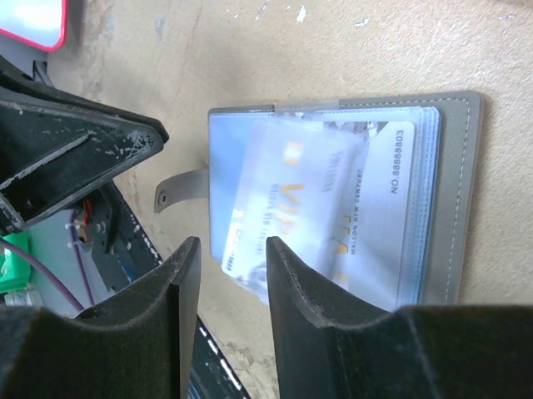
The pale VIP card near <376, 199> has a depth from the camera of 150 mm.
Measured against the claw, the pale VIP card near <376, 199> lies right.
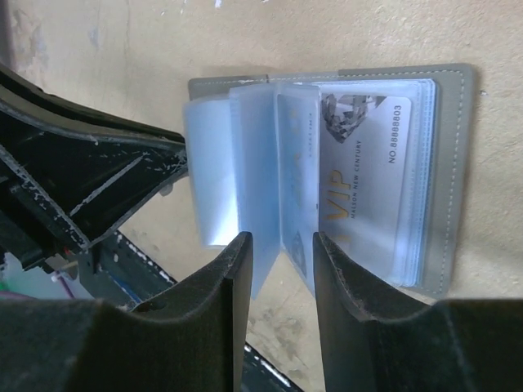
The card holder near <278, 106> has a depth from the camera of 171 mm.
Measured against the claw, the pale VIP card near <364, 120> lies right.
